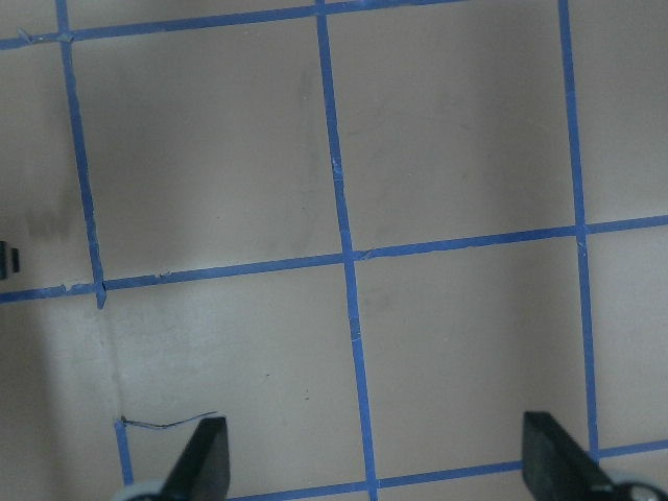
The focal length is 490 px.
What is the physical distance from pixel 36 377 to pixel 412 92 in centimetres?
46.8

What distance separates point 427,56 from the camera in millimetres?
472

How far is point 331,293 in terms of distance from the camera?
48.7 cm

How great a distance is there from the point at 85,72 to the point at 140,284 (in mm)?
208

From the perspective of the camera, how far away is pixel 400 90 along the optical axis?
0.473 meters

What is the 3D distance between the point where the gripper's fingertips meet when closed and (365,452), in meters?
0.375

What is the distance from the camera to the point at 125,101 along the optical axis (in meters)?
0.464

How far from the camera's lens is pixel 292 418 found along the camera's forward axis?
1.628 ft

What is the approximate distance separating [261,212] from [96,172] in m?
0.162

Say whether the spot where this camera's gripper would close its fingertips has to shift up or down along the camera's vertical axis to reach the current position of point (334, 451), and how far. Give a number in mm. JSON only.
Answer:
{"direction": "down", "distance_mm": 150}

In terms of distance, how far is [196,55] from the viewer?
0.463 m

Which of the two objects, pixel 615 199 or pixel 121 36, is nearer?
pixel 121 36

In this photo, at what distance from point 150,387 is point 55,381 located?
0.308ft

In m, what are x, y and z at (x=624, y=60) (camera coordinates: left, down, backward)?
(-0.287, -0.189, -0.480)

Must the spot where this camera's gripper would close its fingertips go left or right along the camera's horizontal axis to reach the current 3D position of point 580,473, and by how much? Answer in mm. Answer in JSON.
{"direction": "right", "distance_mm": 44}

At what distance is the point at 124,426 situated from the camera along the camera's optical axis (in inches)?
19.28

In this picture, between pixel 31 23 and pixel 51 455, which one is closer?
pixel 31 23

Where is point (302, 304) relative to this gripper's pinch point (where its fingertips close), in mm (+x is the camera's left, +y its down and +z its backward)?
(46, -4, -327)

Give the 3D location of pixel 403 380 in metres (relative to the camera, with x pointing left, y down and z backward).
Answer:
(-0.069, 0.133, -0.498)

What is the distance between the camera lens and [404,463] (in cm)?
50.5

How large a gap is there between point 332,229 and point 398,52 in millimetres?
182

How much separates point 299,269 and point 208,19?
0.835ft

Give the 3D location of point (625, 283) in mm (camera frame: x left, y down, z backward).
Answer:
(-298, 34, -499)

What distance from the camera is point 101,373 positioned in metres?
0.484
